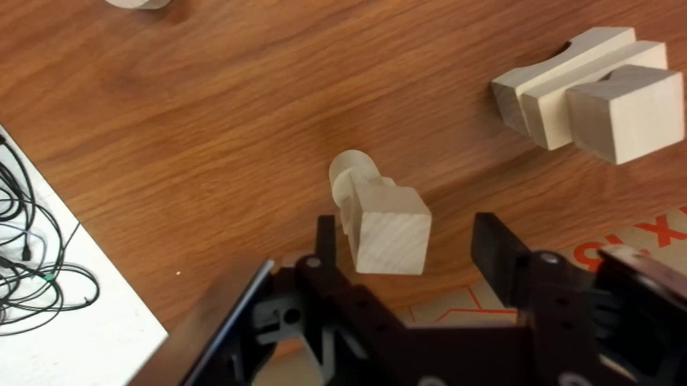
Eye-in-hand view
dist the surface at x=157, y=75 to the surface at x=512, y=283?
19.8cm.
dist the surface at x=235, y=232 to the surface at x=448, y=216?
13.8cm.
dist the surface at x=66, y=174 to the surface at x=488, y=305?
27.8cm.
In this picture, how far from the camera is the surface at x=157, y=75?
21.0cm.
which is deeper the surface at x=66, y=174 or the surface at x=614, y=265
The surface at x=66, y=174.
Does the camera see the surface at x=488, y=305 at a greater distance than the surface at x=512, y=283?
Yes.
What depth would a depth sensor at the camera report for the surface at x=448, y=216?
25.6cm.
